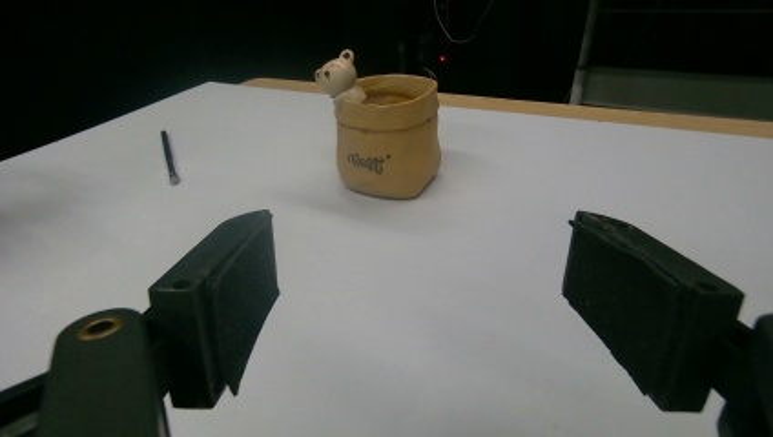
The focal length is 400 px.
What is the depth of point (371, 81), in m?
0.321
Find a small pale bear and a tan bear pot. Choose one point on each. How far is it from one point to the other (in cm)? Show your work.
Small pale bear: pixel (336, 75), depth ≈ 27.2 cm
Tan bear pot: pixel (387, 124), depth ≈ 27.2 cm
Difference in the image plane ≈ 4.9 cm
Depth difference = 27.2 − 27.2 = 0.0 cm
Total distance = √(difference in the image plane² + depth difference²) = √(4.9² + 0.0²) = 4.9 cm
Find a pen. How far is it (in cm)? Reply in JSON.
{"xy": [164, 137], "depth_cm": 46.3}
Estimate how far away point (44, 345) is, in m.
0.224
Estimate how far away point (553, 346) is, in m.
0.189
